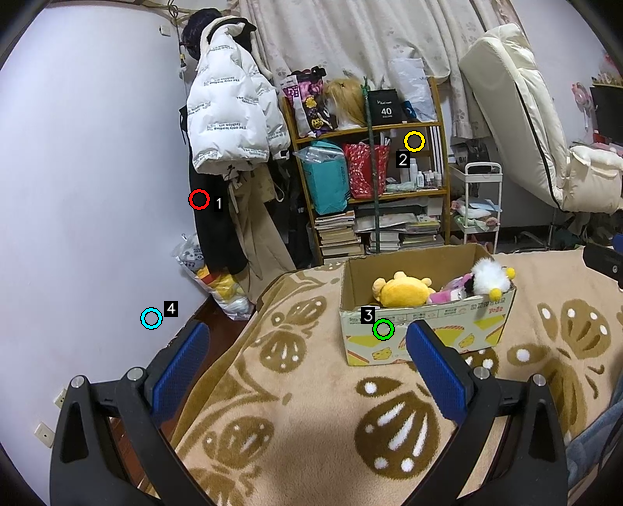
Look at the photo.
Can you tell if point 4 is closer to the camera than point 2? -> yes
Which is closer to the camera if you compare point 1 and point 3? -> It looks like point 3 is nearer.
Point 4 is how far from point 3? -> approx 40.3 inches
